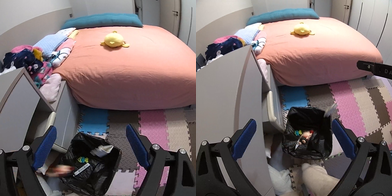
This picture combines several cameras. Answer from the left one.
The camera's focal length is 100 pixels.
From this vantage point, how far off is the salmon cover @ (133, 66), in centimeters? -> About 68 centimeters.
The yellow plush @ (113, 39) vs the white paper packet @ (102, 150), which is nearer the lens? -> That's the white paper packet.
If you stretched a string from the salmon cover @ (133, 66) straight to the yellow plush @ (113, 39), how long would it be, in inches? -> Straight line: 14 inches.
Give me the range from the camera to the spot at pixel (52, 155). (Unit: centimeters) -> 69 centimeters, roughly.
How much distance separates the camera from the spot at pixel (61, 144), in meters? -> Around 0.62 meters.
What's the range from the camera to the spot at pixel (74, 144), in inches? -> Its depth is about 25 inches.
